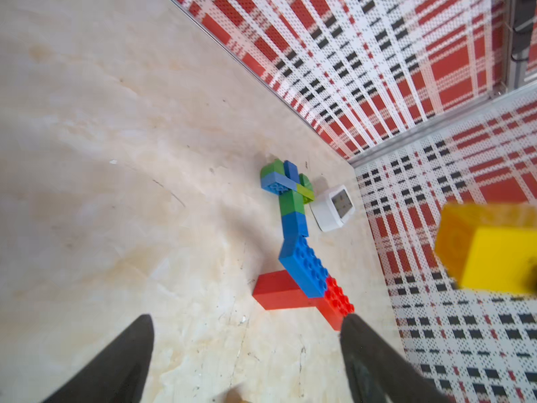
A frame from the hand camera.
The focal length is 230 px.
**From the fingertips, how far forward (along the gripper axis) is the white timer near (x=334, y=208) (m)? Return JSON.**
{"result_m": 0.357}

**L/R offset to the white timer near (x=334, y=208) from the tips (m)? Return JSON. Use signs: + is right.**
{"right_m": 0.185}

